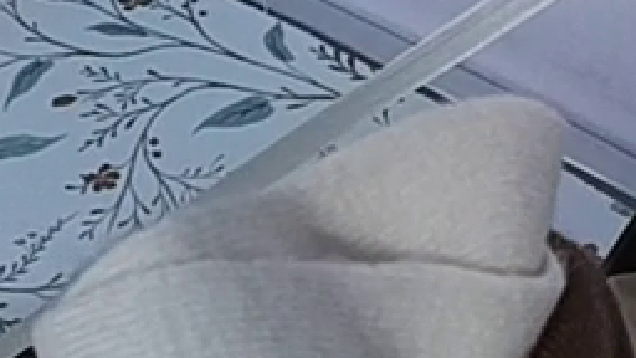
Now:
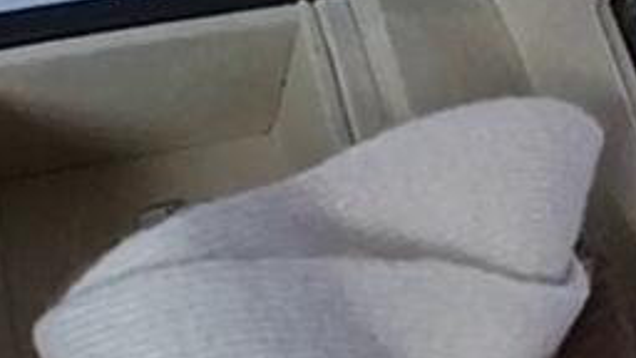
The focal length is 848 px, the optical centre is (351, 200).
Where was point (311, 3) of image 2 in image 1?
hidden
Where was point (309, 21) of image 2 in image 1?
hidden
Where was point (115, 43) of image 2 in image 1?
hidden
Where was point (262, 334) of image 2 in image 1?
moved
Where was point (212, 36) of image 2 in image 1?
hidden
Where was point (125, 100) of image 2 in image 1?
hidden
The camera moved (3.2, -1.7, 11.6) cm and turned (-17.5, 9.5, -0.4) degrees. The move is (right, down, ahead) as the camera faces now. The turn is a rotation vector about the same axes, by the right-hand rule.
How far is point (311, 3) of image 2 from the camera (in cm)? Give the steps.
In image 1: hidden, so can't triangulate
Depth by eye ≈ 13.2 cm
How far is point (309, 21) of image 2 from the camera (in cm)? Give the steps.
In image 1: hidden, so can't triangulate
Depth by eye ≈ 13.0 cm
